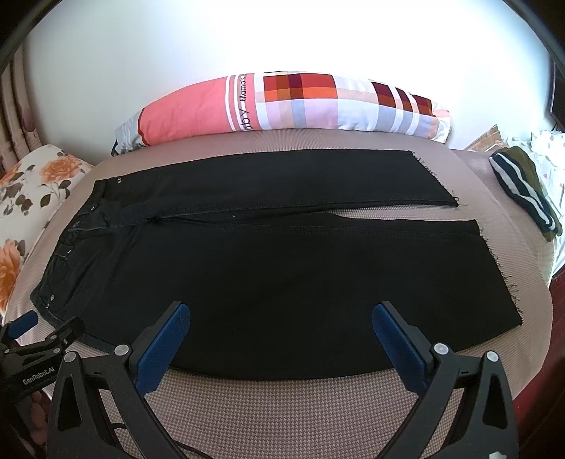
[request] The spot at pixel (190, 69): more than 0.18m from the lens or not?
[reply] Yep
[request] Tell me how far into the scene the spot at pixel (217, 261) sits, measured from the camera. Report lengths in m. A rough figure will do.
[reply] 0.24m
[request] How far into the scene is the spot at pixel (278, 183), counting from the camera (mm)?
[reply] 336mm
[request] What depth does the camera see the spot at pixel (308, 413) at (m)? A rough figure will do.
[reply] 0.13m
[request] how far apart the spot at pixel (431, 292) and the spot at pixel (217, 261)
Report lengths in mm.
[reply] 246mm
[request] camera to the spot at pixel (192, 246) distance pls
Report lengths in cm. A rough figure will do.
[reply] 26cm
